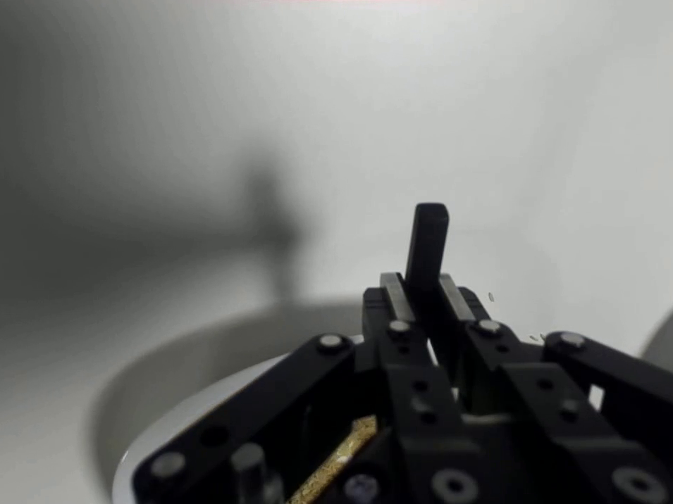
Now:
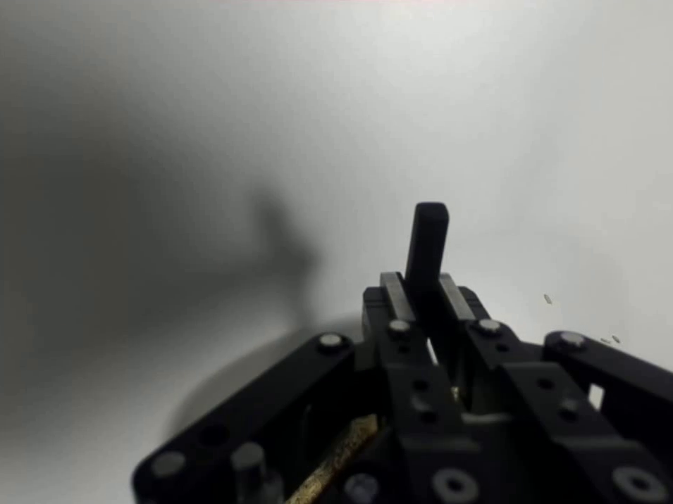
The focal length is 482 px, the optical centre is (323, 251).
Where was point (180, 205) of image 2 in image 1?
[163, 165]
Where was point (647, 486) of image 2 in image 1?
on the gripper
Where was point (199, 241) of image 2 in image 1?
[180, 205]
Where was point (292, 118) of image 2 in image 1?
[296, 85]
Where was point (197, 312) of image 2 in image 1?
[170, 278]
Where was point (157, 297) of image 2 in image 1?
[128, 260]
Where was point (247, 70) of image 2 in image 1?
[254, 25]
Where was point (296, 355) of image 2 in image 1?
on the gripper
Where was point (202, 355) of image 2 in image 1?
[170, 323]
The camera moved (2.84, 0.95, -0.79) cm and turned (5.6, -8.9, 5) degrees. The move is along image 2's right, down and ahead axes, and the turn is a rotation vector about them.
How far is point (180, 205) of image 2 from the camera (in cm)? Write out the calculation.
Match in image 1: (163, 165)
Lens distortion: small
Without the rotation = (163, 165) rotated by (-5.6, 8.9, -5) degrees = (239, 226)
Parallax in x = 239 − 180 = 59 px
Pixels from centre = 239 − 323 = -84 px
Depth = (focal length × move right − pixels from centre × move ahead) / parallax = (482 × 2.84 − (-84) × (-0.79)) / 59 = (1368.88 − 66.36) / 59 = 1302.52 / 59 = 22.1 cm
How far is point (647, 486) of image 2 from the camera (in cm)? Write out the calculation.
Match in image 1: it moves with the camera, so can't triangulate
Depth ≈ 7.0 cm
